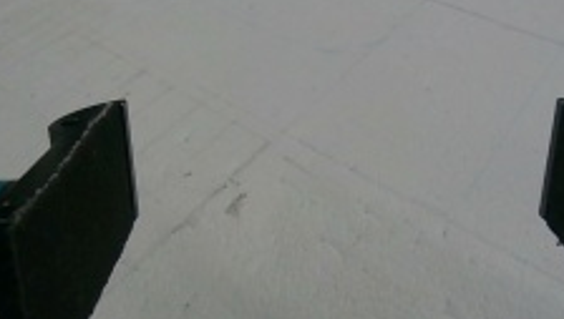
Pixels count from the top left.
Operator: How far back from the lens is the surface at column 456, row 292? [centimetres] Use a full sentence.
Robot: From the lens, the surface at column 456, row 292 is about 17.3 centimetres away.
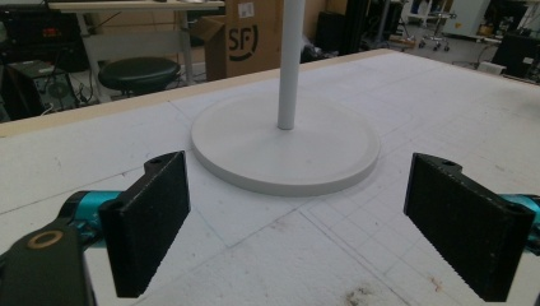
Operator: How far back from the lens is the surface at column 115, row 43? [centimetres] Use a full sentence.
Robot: From the lens, the surface at column 115, row 43 is about 162.3 centimetres away.
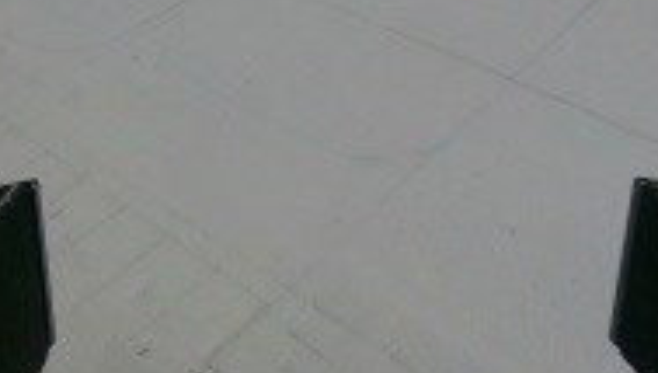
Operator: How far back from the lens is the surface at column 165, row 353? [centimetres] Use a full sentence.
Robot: From the lens, the surface at column 165, row 353 is about 18.7 centimetres away.
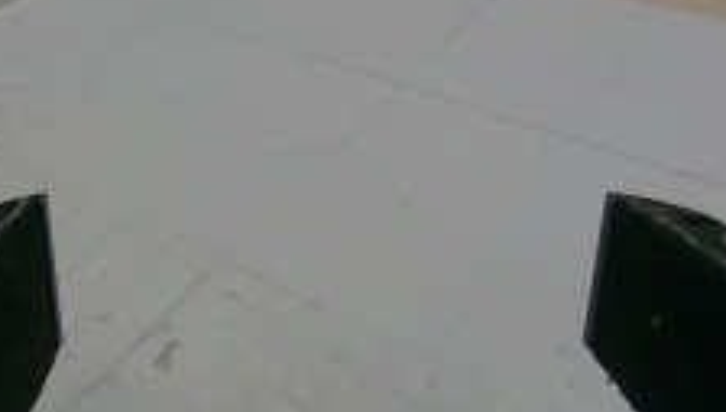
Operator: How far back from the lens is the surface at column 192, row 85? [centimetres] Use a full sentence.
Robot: From the lens, the surface at column 192, row 85 is about 30.0 centimetres away.
